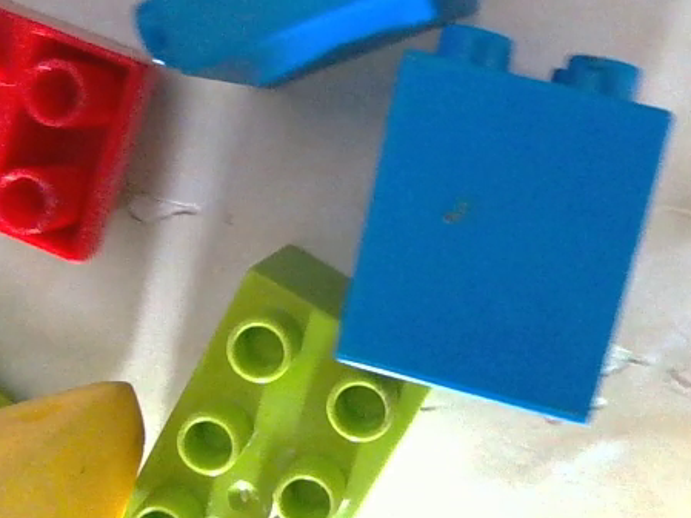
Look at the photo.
Question: Which direction, left or right as seen in the image, should the blue lego at (511, 194) be nudged to get it closer to the lime green lego at (276, 443)? Format: JSON
Answer: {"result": "left"}

Question: Moving the center of a region of interest from the lime green lego at (276, 443) over to the blue lego at (511, 194), is the horizontal move to the left or right? Format: JSON
Answer: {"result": "right"}

Question: If you index the photo as a matrix with rows counted from the top, does the lime green lego at (276, 443) sit in a later row than the blue lego at (511, 194)? Format: JSON
Answer: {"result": "yes"}

